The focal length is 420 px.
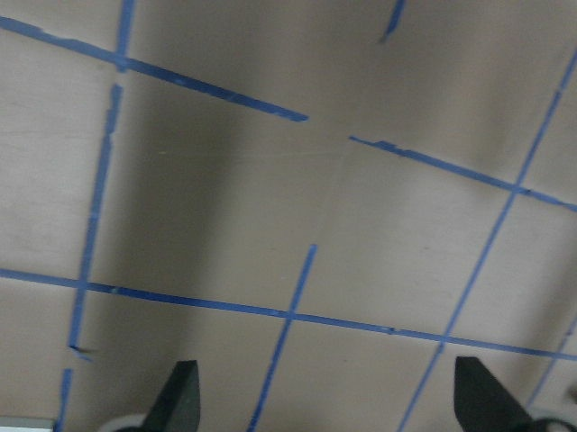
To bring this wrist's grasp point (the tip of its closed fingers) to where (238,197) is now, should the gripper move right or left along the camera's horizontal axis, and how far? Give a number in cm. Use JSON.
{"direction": "left", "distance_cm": 7.0}

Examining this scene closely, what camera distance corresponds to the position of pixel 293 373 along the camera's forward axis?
556mm

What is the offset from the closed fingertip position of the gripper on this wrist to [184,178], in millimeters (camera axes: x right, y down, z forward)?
(-123, -96, 270)

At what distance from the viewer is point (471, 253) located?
0.543 m

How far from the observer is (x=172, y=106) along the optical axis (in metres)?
0.404

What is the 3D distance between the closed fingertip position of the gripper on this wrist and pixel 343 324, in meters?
0.395

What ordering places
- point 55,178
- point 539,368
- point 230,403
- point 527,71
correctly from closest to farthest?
point 55,178 → point 527,71 → point 230,403 → point 539,368

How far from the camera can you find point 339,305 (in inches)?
20.85

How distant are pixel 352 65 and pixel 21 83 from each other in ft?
1.018

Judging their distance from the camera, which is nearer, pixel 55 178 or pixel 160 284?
pixel 55 178

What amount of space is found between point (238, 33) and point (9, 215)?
0.937 ft

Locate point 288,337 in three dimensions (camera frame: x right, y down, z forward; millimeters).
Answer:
(-6, 157, 532)

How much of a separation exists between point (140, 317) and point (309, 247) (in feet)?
0.692

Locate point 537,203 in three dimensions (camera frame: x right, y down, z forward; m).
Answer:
(0.316, -0.015, 0.536)

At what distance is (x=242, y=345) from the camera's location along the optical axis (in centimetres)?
52.2

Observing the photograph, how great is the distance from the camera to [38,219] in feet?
1.364

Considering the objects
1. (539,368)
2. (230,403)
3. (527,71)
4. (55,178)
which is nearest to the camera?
(55,178)

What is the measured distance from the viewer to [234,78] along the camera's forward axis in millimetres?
406

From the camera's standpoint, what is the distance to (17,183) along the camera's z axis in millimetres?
400

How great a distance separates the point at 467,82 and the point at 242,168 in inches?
10.38

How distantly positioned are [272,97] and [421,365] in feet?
1.419

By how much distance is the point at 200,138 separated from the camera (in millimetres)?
420

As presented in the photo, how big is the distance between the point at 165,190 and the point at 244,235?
3.88 inches

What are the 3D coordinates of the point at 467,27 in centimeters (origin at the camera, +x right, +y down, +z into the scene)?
(18.3, -19.6, 43.4)

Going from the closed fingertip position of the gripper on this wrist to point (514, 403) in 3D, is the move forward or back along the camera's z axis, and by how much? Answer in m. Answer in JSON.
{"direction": "back", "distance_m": 0.048}

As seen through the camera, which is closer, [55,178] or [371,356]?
[55,178]
